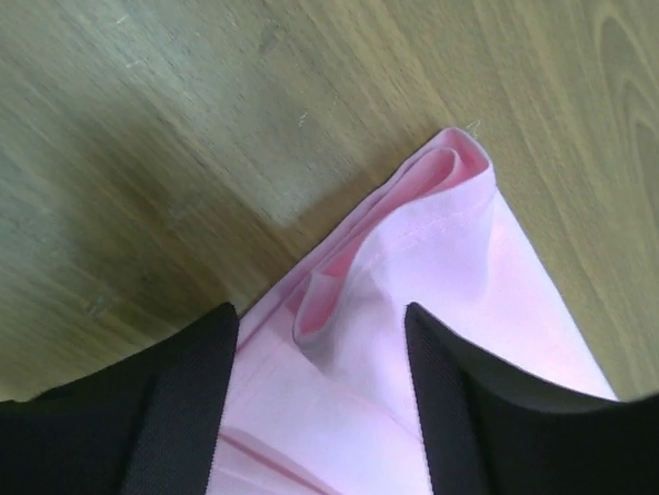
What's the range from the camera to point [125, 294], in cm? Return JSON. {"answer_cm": 14.1}
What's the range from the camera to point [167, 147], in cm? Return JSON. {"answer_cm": 13.6}
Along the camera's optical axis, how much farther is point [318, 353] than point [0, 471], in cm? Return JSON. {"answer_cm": 11.2}
